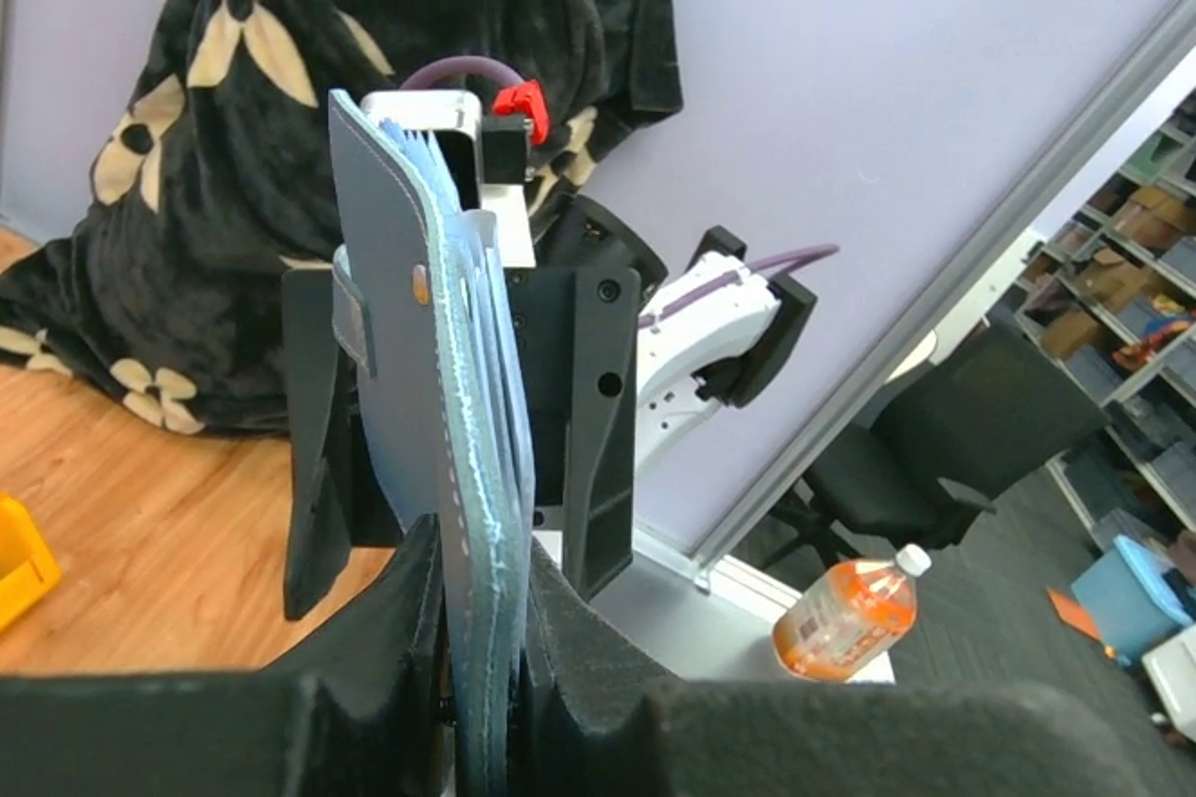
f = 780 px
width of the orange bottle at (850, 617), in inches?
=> 4.1
